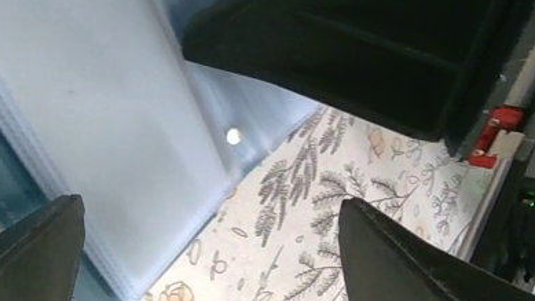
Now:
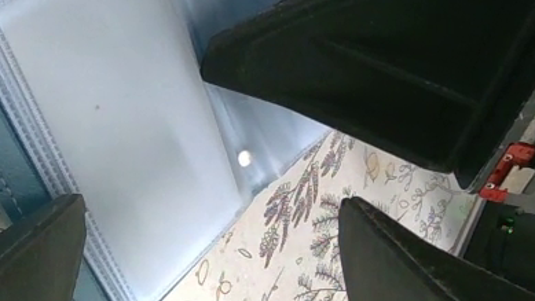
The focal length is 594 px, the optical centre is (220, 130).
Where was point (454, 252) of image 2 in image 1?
[471, 230]
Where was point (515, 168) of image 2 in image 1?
[501, 132]
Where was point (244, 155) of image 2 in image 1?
[233, 134]
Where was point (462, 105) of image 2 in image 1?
[444, 71]
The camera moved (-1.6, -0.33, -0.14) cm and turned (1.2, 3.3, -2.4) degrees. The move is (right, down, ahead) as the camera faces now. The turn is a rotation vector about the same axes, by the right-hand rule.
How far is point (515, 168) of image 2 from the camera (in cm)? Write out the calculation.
Match in image 1: (501, 132)
Lens distortion: small
Without the rotation = (501, 132) rotated by (-1.2, -3.3, 2.4) degrees = (460, 155)
Parallax in x = 460 - 515 = -55 px
Pixels from centre = 460 - 220 = 240 px
Depth = (focal length × move right - pixels from centre × move ahead) / parallax = (594 × (-1.6) - 240 × (-0.14)) / (-55) = (-950.4 - (-33.6)) / (-55) = -916.8 / (-55) = 16.7 cm
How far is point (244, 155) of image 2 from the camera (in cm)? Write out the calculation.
Match in image 1: (233, 134)
Lens distortion: small
Without the rotation = (233, 134) rotated by (-1.2, -3.3, 2.4) degrees = (198, 146)
Parallax in x = 198 - 244 = -46 px
Pixels from centre = 198 - 220 = -22 px
Depth = (focal length × move right - pixels from centre × move ahead) / parallax = (594 × (-1.6) - (-22) × (-0.14)) / (-46) = (-950.4 - 3.08) / (-46) = -953.48 / (-46) = 20.7 cm
